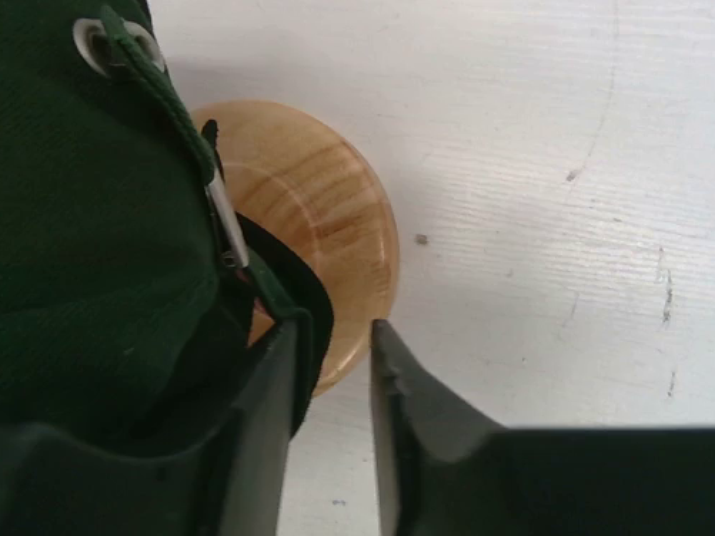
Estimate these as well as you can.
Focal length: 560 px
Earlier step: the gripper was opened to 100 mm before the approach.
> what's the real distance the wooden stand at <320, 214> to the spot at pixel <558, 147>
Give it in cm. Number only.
11.2
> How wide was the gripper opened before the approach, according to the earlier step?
100 mm
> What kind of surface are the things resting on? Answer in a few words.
A scuffed, whitish surface
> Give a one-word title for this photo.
Cap
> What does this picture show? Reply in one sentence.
A dark green fabric cap with a metal eyelet and an adjustable strap rests over a round, pale wooden object on a scuffed white surface, with dark gripper fingers at the bottom edge.
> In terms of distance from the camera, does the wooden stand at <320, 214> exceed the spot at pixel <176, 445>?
yes
